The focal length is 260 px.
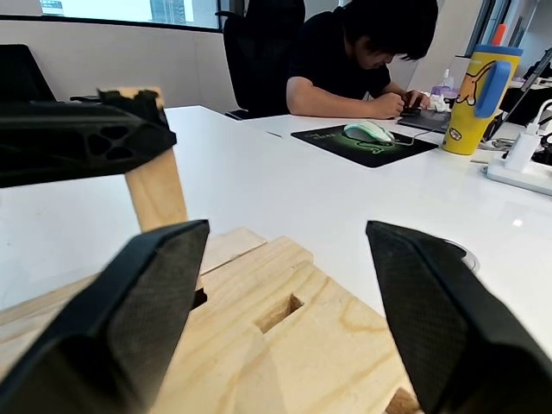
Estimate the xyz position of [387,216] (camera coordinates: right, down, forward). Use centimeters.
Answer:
(13.4, -0.3, 32.7)

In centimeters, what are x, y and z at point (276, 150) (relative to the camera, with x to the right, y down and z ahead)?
(-0.7, -13.4, 51.5)

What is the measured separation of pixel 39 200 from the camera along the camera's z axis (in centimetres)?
30.1

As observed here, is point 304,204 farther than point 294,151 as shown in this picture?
No

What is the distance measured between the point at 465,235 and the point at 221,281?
277 mm

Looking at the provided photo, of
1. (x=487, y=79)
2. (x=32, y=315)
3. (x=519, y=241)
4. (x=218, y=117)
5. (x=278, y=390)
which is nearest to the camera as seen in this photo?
(x=278, y=390)

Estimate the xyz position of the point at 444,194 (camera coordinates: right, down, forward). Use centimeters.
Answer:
(24.9, -3.7, 39.7)

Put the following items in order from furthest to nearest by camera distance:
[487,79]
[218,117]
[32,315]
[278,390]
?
1. [218,117]
2. [487,79]
3. [32,315]
4. [278,390]

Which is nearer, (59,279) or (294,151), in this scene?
(59,279)

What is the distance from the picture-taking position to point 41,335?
0.157 feet

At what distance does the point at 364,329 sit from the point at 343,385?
0.038 meters

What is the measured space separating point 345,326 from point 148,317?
13.0cm

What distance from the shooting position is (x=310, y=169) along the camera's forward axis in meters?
0.444

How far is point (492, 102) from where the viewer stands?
1.562ft

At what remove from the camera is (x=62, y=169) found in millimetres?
95

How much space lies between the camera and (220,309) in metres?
0.170

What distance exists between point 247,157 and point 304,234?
0.242 metres

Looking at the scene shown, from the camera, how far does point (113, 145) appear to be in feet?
0.340

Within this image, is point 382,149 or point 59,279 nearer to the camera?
point 59,279

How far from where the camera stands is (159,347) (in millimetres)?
69

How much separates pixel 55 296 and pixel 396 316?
0.222 m

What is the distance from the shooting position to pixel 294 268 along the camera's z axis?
0.677 ft

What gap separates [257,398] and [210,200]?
24.5cm
